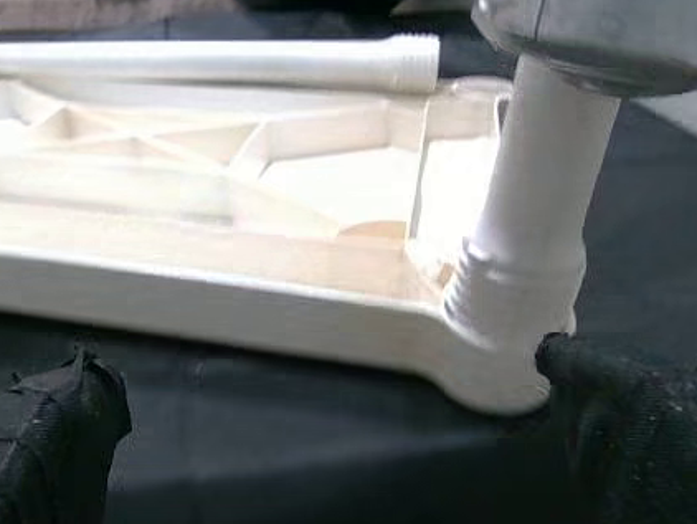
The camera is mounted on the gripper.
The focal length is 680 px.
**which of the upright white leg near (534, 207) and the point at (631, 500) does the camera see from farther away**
the upright white leg near (534, 207)

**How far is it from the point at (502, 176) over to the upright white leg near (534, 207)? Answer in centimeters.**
1.5 cm

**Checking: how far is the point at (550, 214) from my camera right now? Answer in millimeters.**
235 mm

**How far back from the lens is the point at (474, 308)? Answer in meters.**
0.260 m

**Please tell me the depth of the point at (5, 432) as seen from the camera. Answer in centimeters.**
7.2 cm

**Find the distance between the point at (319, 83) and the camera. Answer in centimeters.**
52.5 cm

